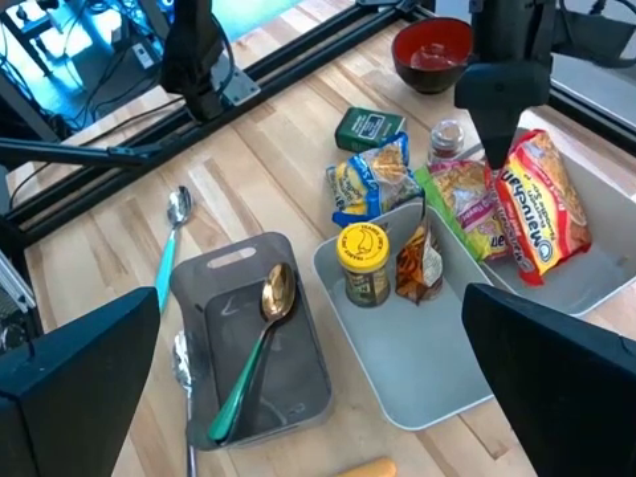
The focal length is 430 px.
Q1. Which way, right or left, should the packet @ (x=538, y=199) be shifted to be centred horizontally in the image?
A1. left

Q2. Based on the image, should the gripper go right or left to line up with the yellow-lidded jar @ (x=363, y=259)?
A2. right

